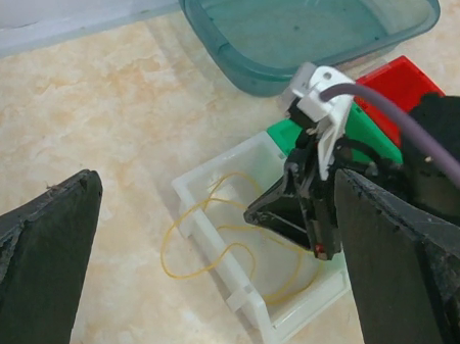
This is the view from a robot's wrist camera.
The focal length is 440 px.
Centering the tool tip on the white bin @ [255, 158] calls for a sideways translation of 4.3 cm right.
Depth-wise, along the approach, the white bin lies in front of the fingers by 20.8 cm.
